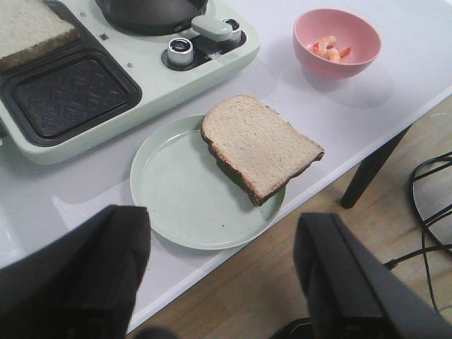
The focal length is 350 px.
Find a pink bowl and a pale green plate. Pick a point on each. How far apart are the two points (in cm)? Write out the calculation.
Pink bowl: pixel (318, 24), depth ≈ 57.0 cm
Pale green plate: pixel (198, 208), depth ≈ 40.2 cm
Gap across the image ≈ 33.0 cm
Depth gap = 57.0 − 40.2 = 16.8 cm
Straight-line distance = √(gap across the image² + depth gap²) = √(33.0² + 16.8²) = 37.0 cm
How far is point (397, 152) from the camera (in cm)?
151.0
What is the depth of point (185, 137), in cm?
45.8
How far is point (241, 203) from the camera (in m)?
0.413
